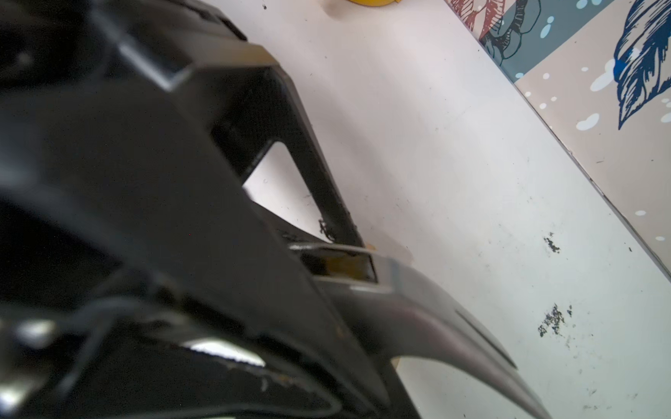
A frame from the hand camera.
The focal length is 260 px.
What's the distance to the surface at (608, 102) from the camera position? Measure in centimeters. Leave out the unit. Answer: 38.1
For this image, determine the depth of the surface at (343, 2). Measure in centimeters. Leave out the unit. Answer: 34.5
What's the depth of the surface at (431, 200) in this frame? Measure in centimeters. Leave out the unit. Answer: 31.6
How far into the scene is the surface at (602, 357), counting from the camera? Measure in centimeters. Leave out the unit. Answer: 33.9
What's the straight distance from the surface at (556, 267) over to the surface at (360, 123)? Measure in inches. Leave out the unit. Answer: 12.5
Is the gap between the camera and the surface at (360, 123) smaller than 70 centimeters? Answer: Yes
